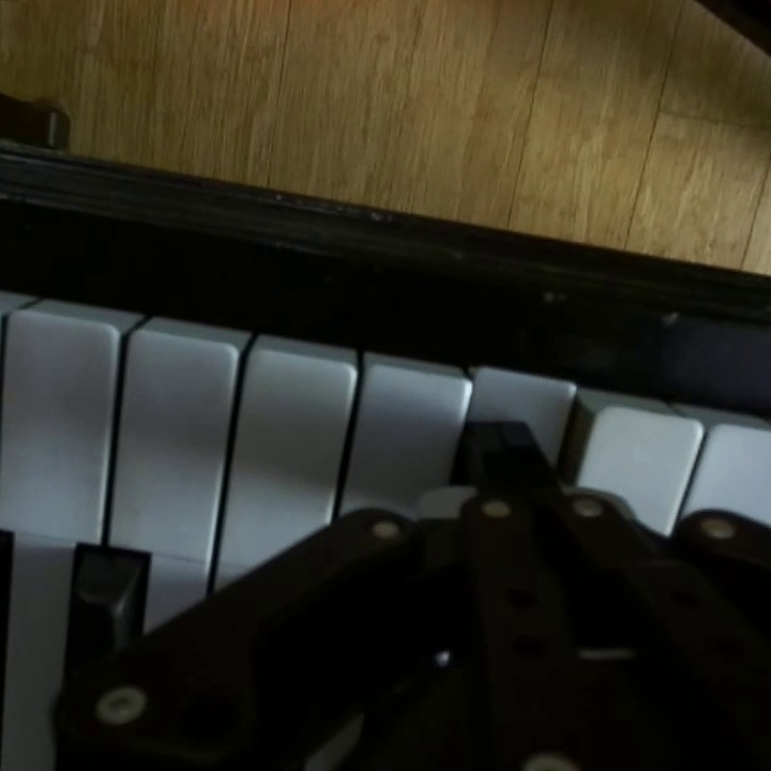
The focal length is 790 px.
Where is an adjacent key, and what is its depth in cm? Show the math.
Position in the image: (636, 456)
Edge pixels: (573, 439), (689, 477)
Apparent size = √((689 − 573)² + (477 − 439)²) = 122 px
Actual size ≈ 2.5 cm
Depth = focal length × actual size / apparent size = 790 × 2.5 / 122 = 16.2 cm
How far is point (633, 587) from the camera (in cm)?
9.9
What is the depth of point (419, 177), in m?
0.861
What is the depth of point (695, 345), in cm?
17.3
